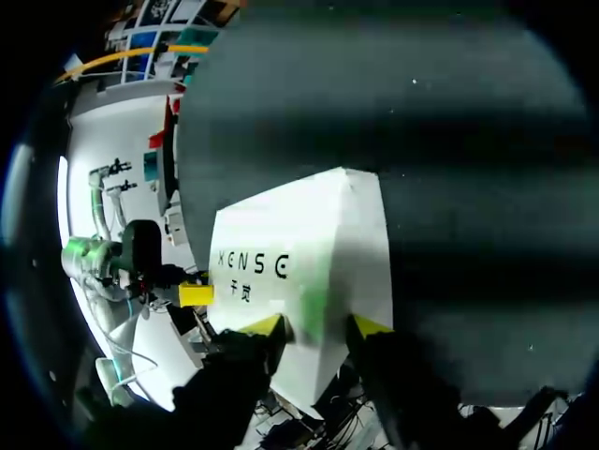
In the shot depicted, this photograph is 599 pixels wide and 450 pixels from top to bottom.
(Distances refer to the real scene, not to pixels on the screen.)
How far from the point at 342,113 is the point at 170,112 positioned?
1.390 meters

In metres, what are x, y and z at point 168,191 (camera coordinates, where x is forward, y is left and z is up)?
(0.963, 0.917, 0.308)

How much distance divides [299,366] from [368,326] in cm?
5.1

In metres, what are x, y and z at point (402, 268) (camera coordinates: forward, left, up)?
(0.136, -0.068, -0.021)

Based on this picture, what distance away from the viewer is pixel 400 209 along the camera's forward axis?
12.7 cm

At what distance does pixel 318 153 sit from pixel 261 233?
0.085 metres

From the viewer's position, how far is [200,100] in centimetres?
33.2

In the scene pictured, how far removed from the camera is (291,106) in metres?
0.165

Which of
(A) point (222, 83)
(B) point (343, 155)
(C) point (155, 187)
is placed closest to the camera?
(B) point (343, 155)

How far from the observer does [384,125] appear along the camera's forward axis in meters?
0.116

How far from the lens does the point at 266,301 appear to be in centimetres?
13.3

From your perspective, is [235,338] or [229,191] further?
[229,191]

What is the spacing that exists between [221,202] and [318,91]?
0.260 metres

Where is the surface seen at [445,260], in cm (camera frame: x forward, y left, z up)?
(11.2, -9.0, -1.3)

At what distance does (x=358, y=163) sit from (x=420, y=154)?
4.9cm

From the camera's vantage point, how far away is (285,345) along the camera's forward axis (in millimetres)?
110

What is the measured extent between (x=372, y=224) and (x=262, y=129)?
17.8 centimetres

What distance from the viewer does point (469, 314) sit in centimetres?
10.4

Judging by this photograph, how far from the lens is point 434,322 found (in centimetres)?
12.5

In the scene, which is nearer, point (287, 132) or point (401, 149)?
point (401, 149)

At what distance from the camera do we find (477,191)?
0.284ft

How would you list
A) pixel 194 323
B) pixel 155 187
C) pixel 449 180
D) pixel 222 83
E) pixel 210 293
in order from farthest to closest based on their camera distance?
pixel 194 323 → pixel 155 187 → pixel 222 83 → pixel 210 293 → pixel 449 180
